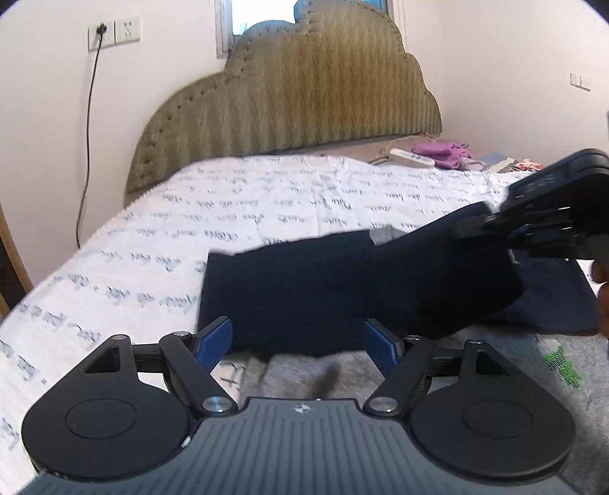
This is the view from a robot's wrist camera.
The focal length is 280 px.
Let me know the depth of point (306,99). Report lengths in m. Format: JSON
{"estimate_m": 1.010}
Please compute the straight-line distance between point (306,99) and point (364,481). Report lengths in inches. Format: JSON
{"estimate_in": 46.3}
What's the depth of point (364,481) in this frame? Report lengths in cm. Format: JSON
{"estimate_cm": 3.7}
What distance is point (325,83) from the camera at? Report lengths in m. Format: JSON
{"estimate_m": 1.038}
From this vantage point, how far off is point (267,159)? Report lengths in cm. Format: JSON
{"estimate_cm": 69.4}
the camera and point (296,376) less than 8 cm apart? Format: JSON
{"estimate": false}
